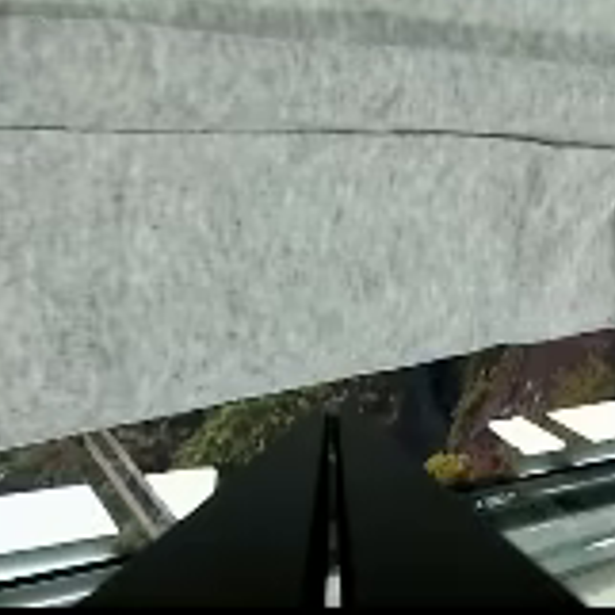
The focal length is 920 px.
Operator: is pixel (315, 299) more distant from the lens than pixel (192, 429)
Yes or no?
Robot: no
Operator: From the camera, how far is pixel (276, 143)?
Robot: 231 mm
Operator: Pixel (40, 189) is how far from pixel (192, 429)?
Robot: 113 mm
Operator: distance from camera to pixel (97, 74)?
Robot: 198 mm
